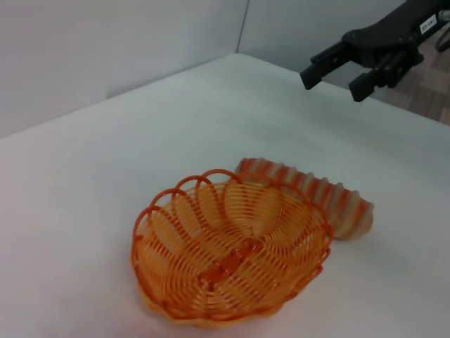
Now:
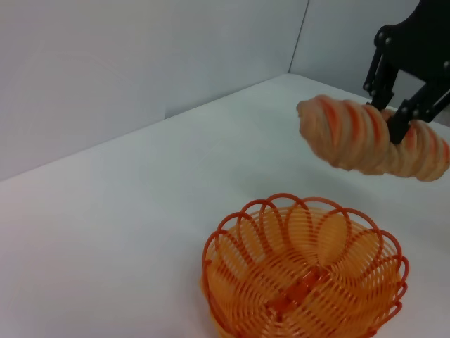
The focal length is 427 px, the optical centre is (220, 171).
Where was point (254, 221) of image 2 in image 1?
[189, 197]
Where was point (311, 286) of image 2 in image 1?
[245, 256]
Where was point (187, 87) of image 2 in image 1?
[129, 67]
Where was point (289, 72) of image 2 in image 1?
[237, 51]
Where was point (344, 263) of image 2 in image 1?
[277, 234]
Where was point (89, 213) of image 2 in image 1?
[23, 195]
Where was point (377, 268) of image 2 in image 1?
[307, 237]
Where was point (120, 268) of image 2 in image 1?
[54, 249]
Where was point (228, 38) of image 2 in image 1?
[169, 16]
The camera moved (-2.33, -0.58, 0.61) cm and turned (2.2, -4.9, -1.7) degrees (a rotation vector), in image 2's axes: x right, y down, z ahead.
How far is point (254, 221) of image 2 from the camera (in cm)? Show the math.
Match in image 1: (189, 197)
Lens distortion: small
Corrected for the turn = (189, 197) rotated by (-2.2, 4.9, 1.7) degrees = (225, 213)
Disparity in x = 225 − 254 = -29 px
Pixels from centre = 225 − 220 = 5 px
Depth = (focal length × move right − pixels from centre × move ahead) / disparity = (427 × (-2.33) − 5 × 0.61) / (-29) = (-994.91 − 3.05) / (-29) = -997.96 / (-29) = 34.4 cm
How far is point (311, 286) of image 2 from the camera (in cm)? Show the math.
Match in image 1: (245, 256)
Lens distortion: small
Corrected for the turn = (245, 256) rotated by (-2.2, 4.9, 1.7) degrees = (279, 275)
Disparity in x = 279 − 311 = -32 px
Pixels from centre = 279 − 220 = 59 px
Depth = (focal length × move right − pixels from centre × move ahead) / disparity = (427 × (-2.33) − 59 × 0.61) / (-32) = (-994.91 − 35.99) / (-32) = -1030.9 / (-32) = 32.2 cm
